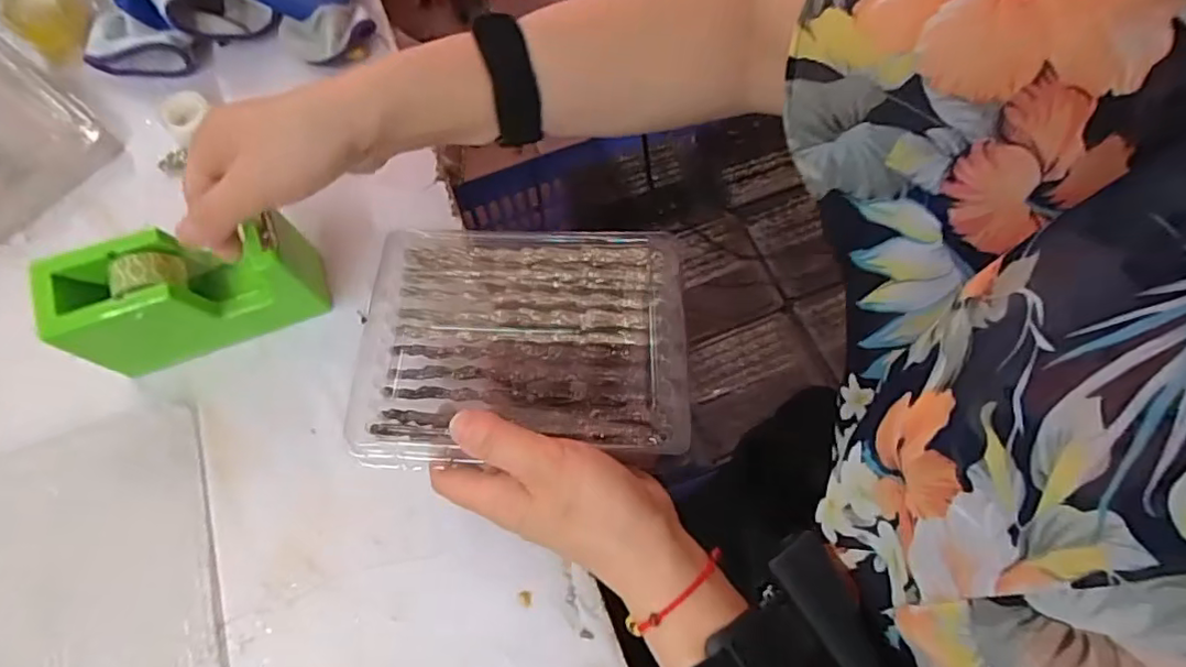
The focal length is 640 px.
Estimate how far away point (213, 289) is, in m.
0.349
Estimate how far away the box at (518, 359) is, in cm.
36.5
